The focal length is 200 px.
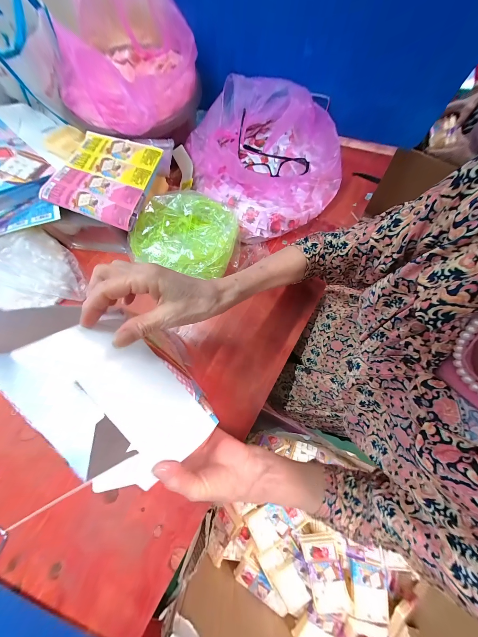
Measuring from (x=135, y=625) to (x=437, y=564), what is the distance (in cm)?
39.7

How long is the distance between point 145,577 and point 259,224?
0.605 metres

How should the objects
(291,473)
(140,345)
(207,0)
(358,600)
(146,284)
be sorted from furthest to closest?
(358,600)
(207,0)
(291,473)
(140,345)
(146,284)

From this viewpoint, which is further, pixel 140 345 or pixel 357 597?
pixel 357 597

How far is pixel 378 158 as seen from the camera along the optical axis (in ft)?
1.642

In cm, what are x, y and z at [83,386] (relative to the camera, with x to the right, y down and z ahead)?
(-12.5, 5.4, 16.2)

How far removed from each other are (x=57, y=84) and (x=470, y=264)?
0.765 metres

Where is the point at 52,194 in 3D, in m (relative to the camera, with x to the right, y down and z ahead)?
(-0.331, -0.221, 0.358)

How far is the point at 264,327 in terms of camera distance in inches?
15.22

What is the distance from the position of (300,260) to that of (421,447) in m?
0.236

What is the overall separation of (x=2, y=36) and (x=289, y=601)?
4.418 ft

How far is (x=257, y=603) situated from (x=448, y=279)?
786 mm

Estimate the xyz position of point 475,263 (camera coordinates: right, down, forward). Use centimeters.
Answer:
(18.7, -4.3, 15.9)

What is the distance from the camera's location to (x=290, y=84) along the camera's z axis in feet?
1.219

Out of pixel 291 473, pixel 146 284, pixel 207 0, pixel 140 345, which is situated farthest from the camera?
pixel 207 0

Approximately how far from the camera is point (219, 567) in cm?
49.7

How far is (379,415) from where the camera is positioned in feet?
0.847

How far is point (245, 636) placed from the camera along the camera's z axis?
41.7 cm

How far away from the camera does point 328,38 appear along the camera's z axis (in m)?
0.368

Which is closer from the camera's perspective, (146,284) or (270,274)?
(146,284)

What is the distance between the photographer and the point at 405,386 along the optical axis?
0.713 feet

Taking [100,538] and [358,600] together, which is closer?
[100,538]

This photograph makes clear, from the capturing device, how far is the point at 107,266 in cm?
19.1
